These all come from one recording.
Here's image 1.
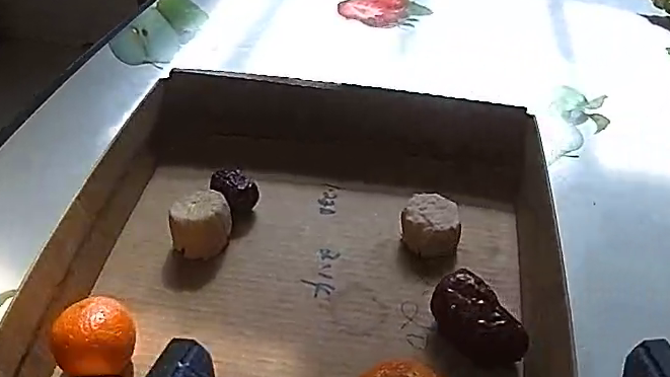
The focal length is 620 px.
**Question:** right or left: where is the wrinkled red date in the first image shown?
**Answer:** right

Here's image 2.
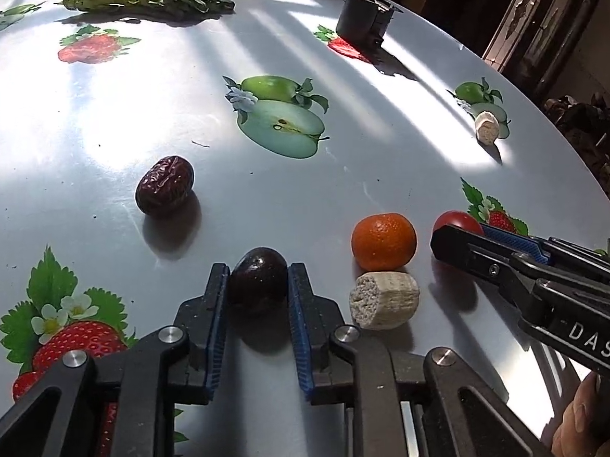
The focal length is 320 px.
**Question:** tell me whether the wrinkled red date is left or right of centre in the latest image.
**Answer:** left

